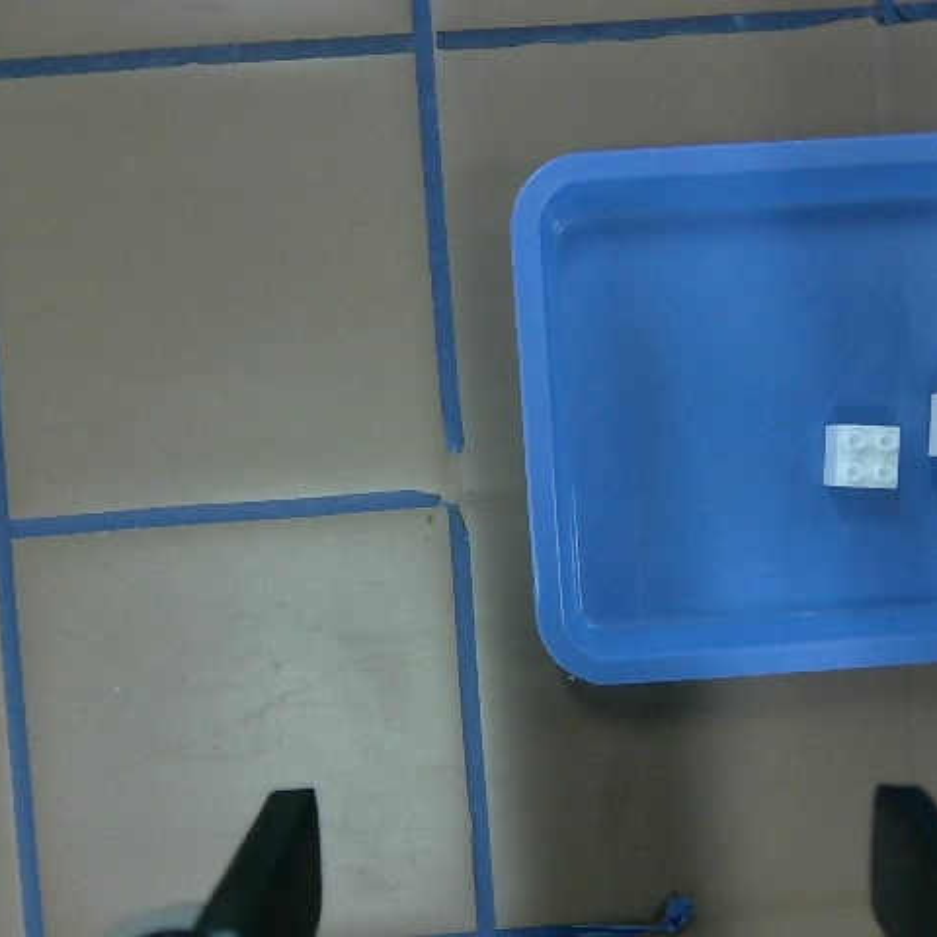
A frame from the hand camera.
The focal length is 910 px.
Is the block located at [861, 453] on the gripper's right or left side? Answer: right
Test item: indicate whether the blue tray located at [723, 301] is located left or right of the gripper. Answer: right
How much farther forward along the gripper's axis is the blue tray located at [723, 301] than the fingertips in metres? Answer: 0.341
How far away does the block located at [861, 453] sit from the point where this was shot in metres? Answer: 0.468
